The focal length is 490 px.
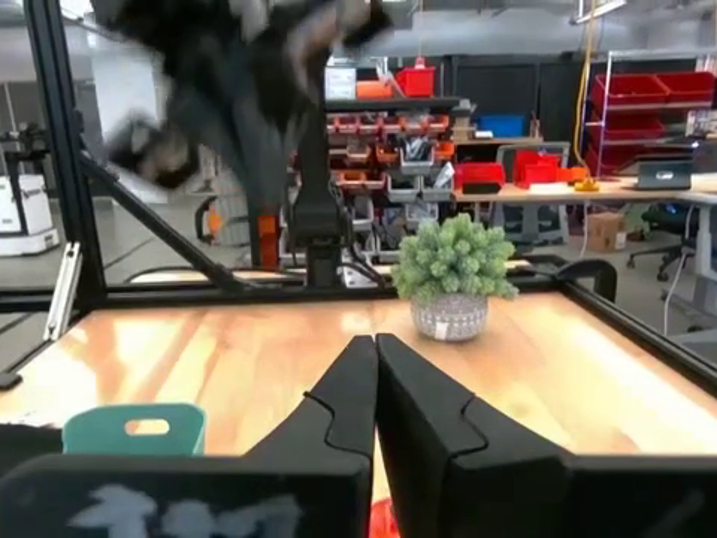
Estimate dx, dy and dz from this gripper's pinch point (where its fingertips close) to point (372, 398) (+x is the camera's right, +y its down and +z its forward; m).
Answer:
(-0.001, 0.001, -0.037)

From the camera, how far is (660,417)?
0.434 m

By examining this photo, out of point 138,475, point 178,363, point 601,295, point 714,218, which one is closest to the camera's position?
point 138,475

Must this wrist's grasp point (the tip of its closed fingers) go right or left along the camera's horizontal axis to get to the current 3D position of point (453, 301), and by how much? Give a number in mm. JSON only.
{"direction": "right", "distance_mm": 102}

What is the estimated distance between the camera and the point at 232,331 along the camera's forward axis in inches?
24.55

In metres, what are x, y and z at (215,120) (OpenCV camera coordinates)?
(-0.076, -0.079, 0.250)

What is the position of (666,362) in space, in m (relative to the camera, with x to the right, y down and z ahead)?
(0.320, 0.097, 0.521)

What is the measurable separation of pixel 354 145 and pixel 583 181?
3.779 feet

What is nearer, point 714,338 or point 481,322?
point 481,322

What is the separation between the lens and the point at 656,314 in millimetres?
2709

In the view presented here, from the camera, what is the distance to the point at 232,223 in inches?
104.77

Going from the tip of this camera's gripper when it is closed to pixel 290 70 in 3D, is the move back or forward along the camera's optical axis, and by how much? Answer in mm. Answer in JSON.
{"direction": "forward", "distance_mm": 140}

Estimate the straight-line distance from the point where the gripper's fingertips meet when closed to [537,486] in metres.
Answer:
0.071

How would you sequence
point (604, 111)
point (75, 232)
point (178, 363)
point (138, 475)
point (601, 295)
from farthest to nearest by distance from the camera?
point (604, 111) > point (601, 295) > point (75, 232) > point (178, 363) > point (138, 475)

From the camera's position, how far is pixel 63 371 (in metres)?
0.518

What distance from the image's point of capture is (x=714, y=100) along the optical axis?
3.716m

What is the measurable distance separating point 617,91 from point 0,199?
188.28 inches

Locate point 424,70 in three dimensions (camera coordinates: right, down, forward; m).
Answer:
(0.277, -0.837, 2.059)

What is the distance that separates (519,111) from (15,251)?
409.4cm

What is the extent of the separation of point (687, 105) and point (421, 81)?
9.085 ft

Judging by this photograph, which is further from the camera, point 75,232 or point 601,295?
point 601,295

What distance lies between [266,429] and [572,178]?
2.403m

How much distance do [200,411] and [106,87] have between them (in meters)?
4.830

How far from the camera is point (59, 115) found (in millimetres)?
628

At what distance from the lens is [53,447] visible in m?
0.376

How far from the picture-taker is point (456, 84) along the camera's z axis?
148.43 inches

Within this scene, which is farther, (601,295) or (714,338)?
(714,338)
